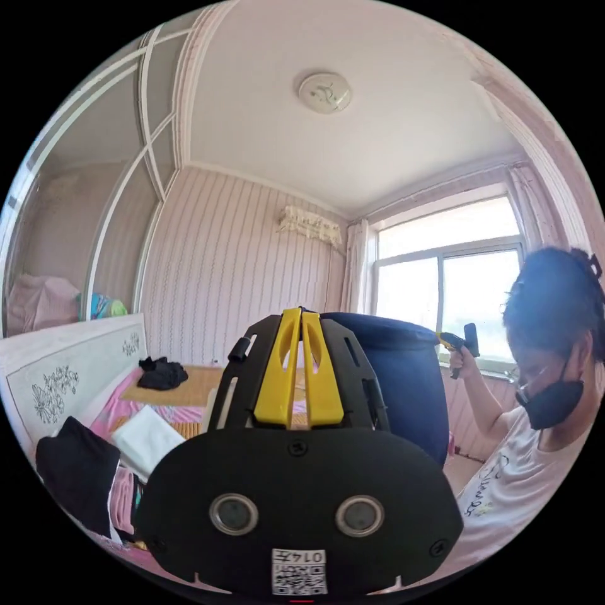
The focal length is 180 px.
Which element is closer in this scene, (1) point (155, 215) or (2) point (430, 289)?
(1) point (155, 215)

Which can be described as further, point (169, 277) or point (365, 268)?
point (365, 268)

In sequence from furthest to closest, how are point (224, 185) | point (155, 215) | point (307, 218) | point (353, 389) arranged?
point (307, 218), point (224, 185), point (155, 215), point (353, 389)

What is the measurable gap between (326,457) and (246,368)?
0.050 m

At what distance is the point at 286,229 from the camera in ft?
8.180

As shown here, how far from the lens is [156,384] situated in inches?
44.84

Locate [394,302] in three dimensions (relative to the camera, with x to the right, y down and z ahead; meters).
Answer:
(1.342, -0.102, 2.447)

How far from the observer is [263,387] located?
0.230 feet

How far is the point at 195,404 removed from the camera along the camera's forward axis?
1120mm

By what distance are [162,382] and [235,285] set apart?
4.624ft

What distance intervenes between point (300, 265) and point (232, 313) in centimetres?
119.1

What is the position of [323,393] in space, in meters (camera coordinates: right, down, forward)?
(0.008, 0.034, 0.069)

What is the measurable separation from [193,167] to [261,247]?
1.605 m

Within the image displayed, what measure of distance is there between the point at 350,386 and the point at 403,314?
260.5cm

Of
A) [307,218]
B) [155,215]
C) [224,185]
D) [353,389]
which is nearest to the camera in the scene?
[353,389]

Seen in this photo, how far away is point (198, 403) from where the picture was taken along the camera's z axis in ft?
3.763

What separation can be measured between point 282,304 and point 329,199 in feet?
6.497

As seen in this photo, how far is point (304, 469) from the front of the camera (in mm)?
40

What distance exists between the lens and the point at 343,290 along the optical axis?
2.976m

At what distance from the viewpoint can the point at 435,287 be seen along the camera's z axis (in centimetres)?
197.3

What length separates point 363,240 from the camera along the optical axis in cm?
279.4

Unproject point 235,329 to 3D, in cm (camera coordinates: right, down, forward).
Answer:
(-87.6, 24.9, 217.2)

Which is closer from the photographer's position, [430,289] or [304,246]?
[430,289]
